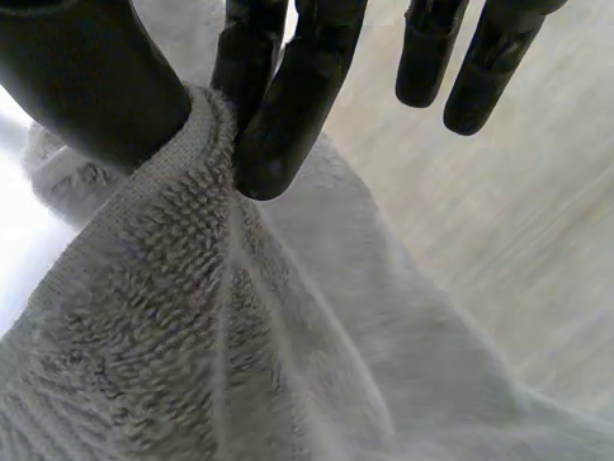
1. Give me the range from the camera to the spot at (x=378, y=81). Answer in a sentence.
The spot at (x=378, y=81) lies at roughly 31.5 inches from the camera.
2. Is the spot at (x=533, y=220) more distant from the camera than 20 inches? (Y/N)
Y
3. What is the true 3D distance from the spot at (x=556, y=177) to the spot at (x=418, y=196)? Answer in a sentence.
The direct distance between the spot at (x=556, y=177) and the spot at (x=418, y=196) works out to 6.6 inches.
